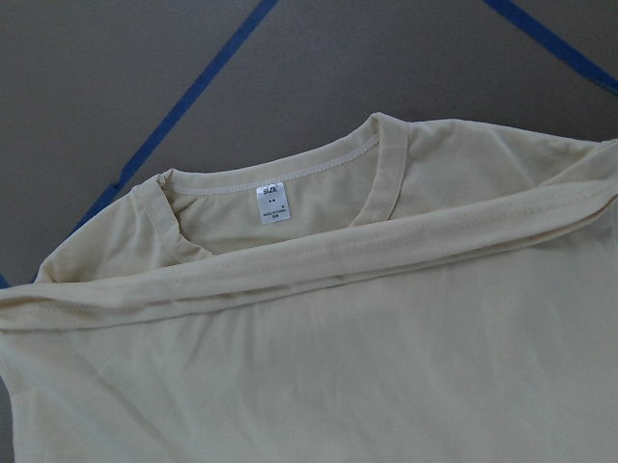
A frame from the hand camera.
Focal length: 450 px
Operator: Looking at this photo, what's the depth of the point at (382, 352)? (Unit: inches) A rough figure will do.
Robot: 11 inches
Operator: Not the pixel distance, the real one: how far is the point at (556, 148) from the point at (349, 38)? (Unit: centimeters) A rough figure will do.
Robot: 15 centimeters
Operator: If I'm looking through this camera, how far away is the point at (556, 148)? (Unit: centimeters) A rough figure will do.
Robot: 27 centimeters
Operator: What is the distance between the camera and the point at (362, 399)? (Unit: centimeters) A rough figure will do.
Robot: 28 centimeters
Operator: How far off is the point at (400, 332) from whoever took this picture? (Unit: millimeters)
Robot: 283 millimeters
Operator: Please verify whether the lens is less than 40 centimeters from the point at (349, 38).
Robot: Yes
